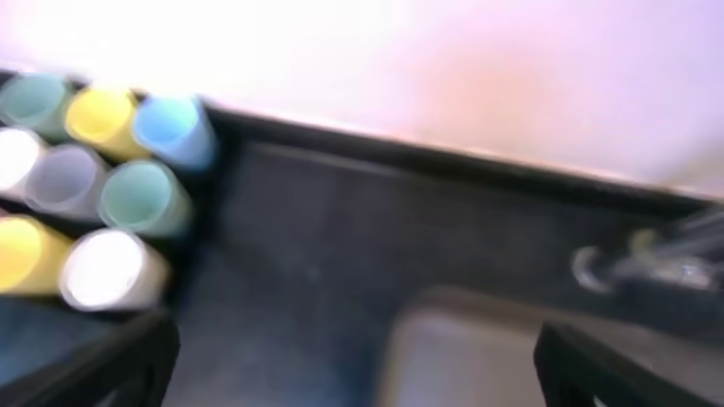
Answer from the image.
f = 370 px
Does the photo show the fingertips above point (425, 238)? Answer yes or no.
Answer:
no
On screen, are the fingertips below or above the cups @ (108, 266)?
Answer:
below
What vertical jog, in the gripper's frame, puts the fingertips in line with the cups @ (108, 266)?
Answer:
down by 0.139 m
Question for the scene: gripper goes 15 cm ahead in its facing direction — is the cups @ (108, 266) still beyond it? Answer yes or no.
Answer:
yes
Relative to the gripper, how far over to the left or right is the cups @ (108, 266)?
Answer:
left by 0.245 m
